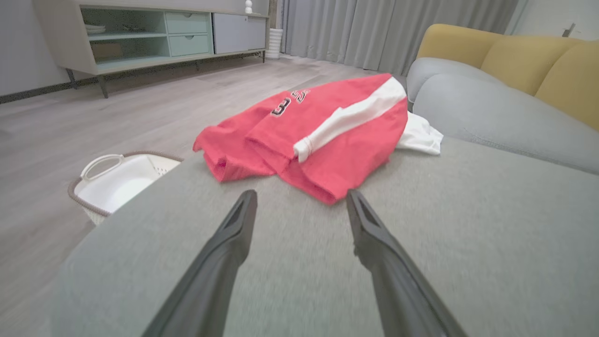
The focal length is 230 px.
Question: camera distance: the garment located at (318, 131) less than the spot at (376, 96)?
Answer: Yes

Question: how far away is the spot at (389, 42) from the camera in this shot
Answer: 320.0 cm

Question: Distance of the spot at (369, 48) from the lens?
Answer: 330.5 cm

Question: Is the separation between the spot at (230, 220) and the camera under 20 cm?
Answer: Yes

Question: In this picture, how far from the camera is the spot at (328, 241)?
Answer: 19.3 cm

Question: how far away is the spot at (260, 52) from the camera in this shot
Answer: 289.0 cm

